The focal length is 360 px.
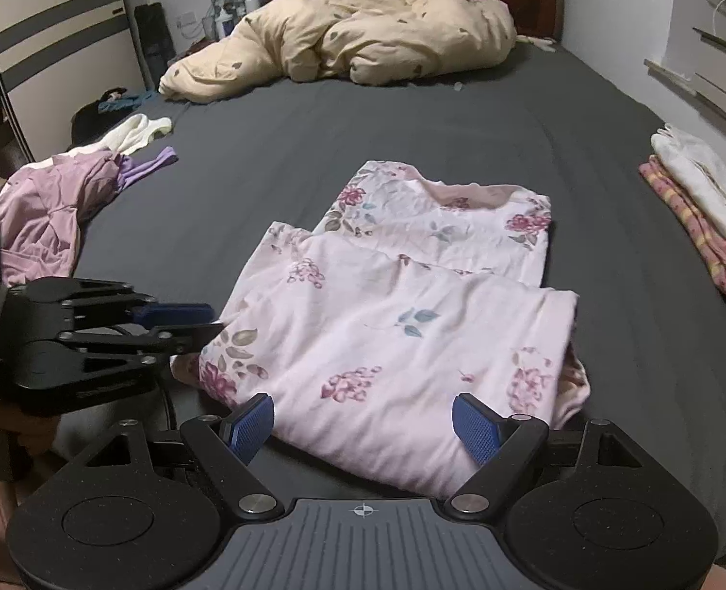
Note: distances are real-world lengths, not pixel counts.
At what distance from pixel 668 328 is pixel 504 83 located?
70.8cm

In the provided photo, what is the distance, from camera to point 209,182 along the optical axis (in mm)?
449

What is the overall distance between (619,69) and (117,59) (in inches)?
105.28

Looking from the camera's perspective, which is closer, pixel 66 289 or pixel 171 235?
pixel 66 289

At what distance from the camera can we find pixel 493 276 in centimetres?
23.8

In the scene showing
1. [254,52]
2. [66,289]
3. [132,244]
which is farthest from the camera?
[254,52]

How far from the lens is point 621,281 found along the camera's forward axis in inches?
11.42

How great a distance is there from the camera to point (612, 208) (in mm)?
368

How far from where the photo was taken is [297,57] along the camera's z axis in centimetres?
68.7

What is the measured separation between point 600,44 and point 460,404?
156.7cm

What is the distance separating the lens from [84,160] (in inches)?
17.83

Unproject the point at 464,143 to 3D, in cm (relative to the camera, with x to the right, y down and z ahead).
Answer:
(14.6, -22.1, 47.7)

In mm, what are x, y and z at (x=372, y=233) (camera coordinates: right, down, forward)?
(8, -55, 320)

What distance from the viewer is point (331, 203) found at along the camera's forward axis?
388 millimetres

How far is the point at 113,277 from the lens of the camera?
33.8cm

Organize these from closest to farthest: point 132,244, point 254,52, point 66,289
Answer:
1. point 66,289
2. point 132,244
3. point 254,52

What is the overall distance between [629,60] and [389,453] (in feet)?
4.326

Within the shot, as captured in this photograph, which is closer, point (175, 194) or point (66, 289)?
point (66, 289)

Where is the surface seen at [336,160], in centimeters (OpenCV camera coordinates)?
(-3.5, -17.9, 45.5)

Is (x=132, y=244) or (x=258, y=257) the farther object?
(x=132, y=244)

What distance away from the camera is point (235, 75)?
2.239ft

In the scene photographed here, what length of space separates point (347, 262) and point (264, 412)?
165 mm

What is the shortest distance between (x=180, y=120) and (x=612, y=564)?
35.18 inches
